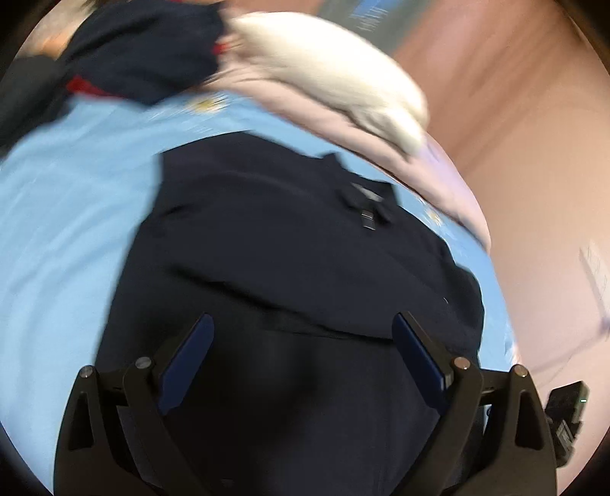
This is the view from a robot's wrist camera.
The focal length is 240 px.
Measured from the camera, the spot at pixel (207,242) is 0.209 meters away.
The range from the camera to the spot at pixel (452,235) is 0.570 meters.
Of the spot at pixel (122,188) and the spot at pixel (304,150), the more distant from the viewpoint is the spot at pixel (304,150).
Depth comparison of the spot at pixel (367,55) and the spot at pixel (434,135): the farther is the spot at pixel (434,135).
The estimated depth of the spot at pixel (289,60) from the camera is 0.346 meters.
